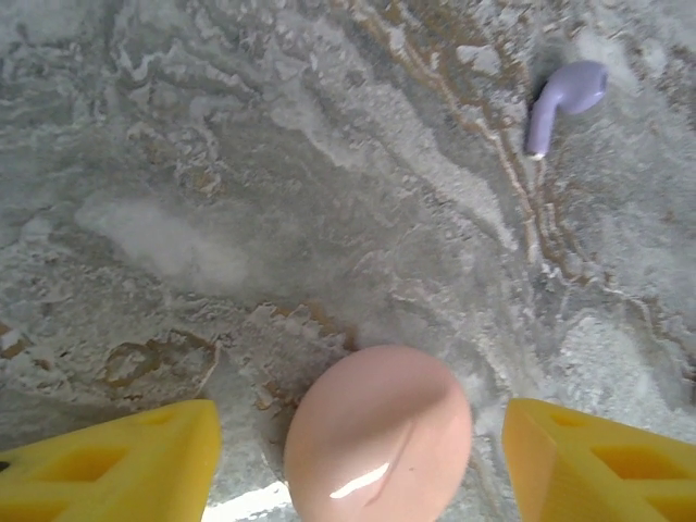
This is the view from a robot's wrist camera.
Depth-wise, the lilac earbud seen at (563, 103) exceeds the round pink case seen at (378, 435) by 4.0 centimeters.
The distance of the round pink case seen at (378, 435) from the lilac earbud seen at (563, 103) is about 11.2 centimeters.
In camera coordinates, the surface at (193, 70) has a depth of 8.5 centimeters.
